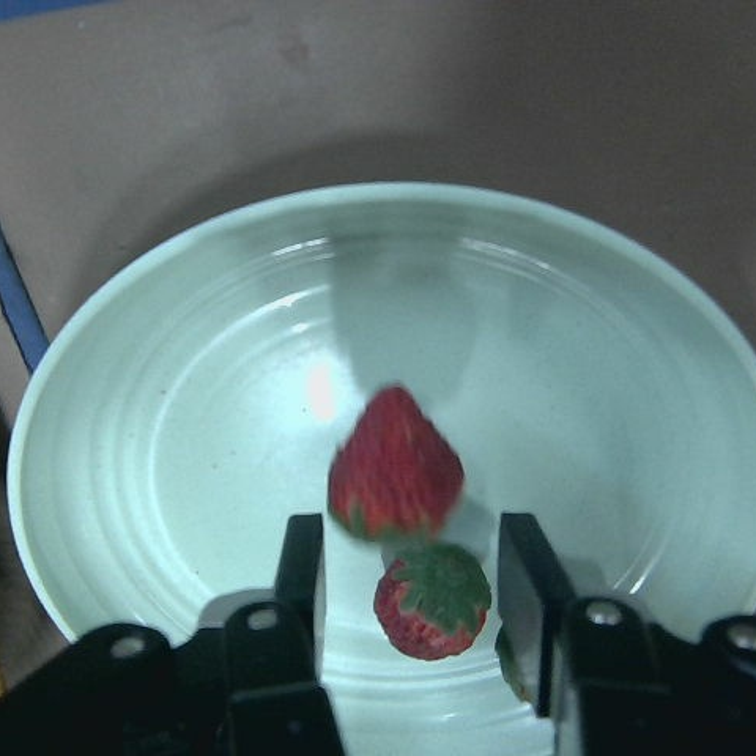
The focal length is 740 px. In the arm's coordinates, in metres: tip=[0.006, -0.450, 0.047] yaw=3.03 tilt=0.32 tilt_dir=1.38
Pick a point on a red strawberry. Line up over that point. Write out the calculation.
Red strawberry: pixel (397, 476)
Where the gripper would land: (414, 514)
Gap right in the picture: about -0.004 m
Gap up in the picture: about 0.008 m
Picture right, in the arm's axes = (cos(yaw), sin(yaw)) = (cos(3.03), sin(3.03)) = (-0.994, 0.111)
Picture up, in the arm's axes = (-sin(yaw), cos(yaw)) = (-0.111, -0.994)
Move = gap right * picture right + gap up * picture up = -0.004 * (-0.994, 0.111) + 0.008 * (-0.111, -0.994) = (0.003, -0.008) m
Target = tip + move = (0.006, -0.450) + (0.003, -0.008) = (0.009, -0.458) m
Length of the move = sqrt(0.003^2 + (-0.008)^2) = 0.009 m
Already lined up (within 0.02 m)? 0.009 < 0.02, so yes
